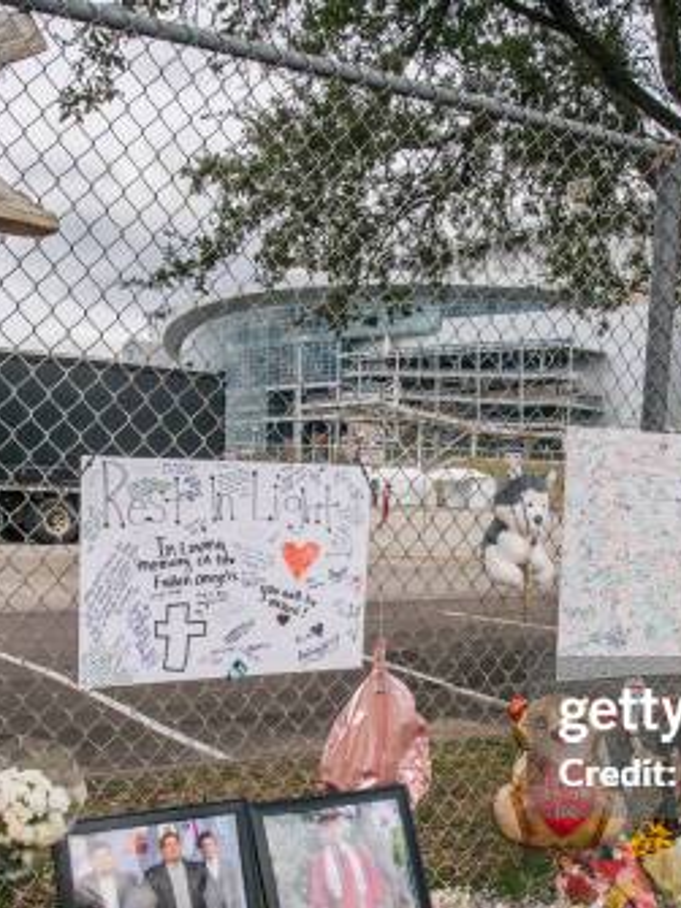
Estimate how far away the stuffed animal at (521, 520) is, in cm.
312.5
